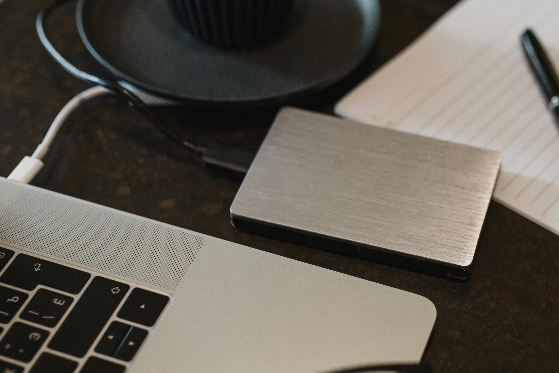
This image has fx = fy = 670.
[request] Depth ordering question: the white plug tip in front of the black keyboard key at <88, 316> relative to the camera?
[reply] no
[request] Depth ordering question: the white usb cable at <57, 123> in front of point <430, 218> relative to the camera?
[reply] no
[request] Depth ordering question: point <11, 143> in front of point <517, 312> relative to the camera?
[reply] no
[request] I need to know if the external hard drive is closer than 0.19 m to the camera.
[reply] no
[request] Does the gap between the lens and the cable connector at <228, 157> exceed 0.2 m?
[reply] yes
[request] I'm wondering how far the black keyboard key at <88, 316> is from the white usb cable at <57, 123>. Report lengths in metres. Use a full sentence.
[reply] The 3D distance between the white usb cable at <57, 123> and the black keyboard key at <88, 316> comes to 0.107 m.
[request] Where along the depth axis is point <312, 170>, counting from the camera? Report lengths in metres. Use a full sentence.
[reply] The range from the camera to point <312, 170> is 0.283 m.
